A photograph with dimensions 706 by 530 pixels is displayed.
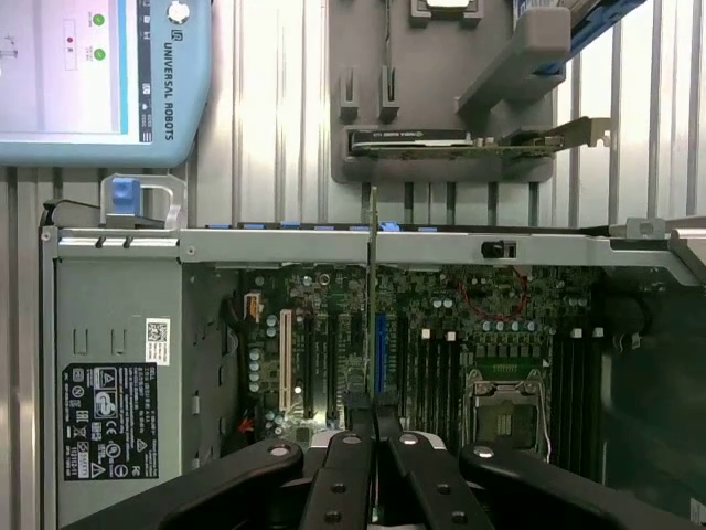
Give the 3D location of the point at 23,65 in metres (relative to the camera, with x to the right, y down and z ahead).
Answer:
(-0.272, -0.169, 0.356)

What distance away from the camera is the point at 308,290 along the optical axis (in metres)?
0.383

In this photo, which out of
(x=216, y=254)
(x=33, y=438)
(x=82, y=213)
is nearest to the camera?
(x=216, y=254)

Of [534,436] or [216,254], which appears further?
[534,436]

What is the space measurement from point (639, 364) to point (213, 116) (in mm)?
423

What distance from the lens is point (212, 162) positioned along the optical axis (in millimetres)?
394

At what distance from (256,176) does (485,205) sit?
0.216 metres

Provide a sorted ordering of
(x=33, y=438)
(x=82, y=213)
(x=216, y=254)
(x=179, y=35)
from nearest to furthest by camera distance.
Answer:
1. (x=216, y=254)
2. (x=82, y=213)
3. (x=179, y=35)
4. (x=33, y=438)

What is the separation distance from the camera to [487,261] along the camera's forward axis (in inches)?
9.38

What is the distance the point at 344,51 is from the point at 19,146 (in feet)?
0.941

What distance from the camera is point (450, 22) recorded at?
39.6 cm

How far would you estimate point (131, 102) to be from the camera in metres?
0.360

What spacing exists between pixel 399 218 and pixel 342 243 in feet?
0.601

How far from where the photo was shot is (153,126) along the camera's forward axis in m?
0.359

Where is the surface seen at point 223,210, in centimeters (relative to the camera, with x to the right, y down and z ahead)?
(-11.7, -5.4, 39.6)

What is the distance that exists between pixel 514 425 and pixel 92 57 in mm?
484

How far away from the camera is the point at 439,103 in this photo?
397 millimetres

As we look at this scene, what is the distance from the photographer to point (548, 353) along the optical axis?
396 millimetres

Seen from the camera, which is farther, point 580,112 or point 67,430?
point 580,112

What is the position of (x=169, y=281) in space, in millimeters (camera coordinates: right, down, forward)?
(-98, 6, 233)

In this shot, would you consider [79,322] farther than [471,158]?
No

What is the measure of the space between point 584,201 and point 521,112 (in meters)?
0.105

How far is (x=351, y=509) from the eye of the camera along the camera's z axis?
76 mm
